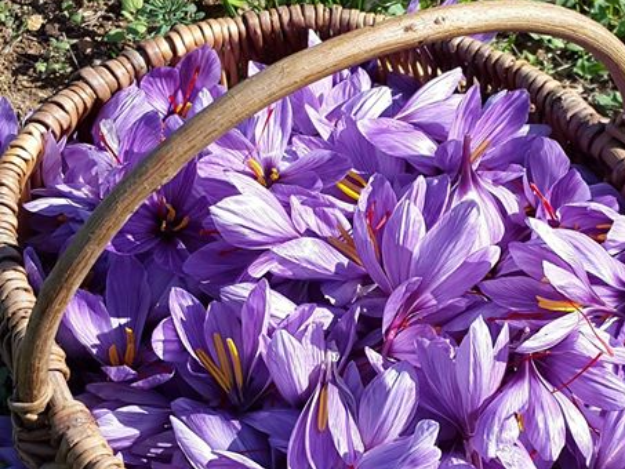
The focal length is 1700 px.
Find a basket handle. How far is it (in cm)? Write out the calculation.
Location: (280, 88)
Endpoints: (21, 348), (573, 11)
Size in the image = √((573 - 21)² + (348 - 11)²) = 647 px
True size ≈ 20.8 cm
Distance = focal length × true size / size in the image = 1700 × 20.8 / 647 = 54.7 cm
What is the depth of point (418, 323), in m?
0.605
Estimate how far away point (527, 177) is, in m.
0.658
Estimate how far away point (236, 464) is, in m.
0.566
